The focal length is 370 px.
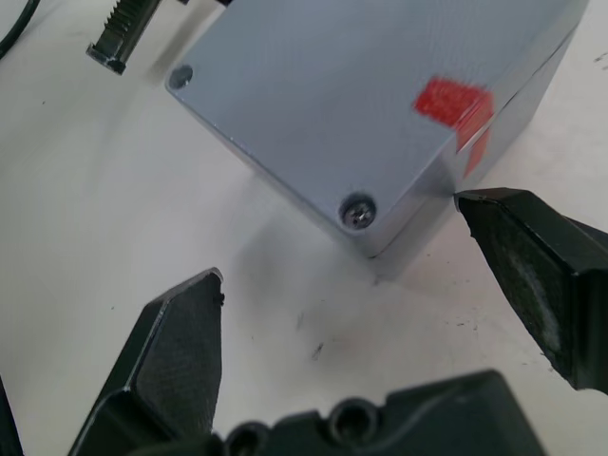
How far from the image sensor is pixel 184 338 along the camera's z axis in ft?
0.26

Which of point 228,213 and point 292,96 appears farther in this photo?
point 228,213

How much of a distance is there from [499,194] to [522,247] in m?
0.02

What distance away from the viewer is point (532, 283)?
0.241 feet

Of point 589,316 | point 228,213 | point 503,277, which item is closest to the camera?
point 589,316

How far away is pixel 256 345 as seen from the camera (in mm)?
110

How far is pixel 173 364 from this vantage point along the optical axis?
7.4cm

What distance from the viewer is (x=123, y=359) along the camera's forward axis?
0.07 metres

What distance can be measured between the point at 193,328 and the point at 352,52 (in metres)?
0.07

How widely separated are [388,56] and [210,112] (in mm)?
40

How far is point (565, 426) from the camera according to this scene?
90 mm

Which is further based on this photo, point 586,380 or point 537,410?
point 537,410

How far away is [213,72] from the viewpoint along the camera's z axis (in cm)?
8.6

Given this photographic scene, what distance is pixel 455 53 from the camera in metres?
0.07

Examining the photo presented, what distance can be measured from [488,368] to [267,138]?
0.08 m

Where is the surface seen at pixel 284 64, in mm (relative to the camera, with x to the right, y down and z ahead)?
(-4, -35, 81)

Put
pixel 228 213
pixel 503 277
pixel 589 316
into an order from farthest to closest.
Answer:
pixel 228 213 > pixel 503 277 > pixel 589 316

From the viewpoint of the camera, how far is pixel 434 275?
10.8 centimetres

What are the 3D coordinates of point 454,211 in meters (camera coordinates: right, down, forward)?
(0.045, -0.004, 0.111)

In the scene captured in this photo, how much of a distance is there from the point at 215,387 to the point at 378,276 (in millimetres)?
55

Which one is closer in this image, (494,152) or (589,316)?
(589,316)

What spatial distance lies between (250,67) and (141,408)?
7.2 cm

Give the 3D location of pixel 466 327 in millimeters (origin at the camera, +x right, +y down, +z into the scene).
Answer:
(45, 29, 103)
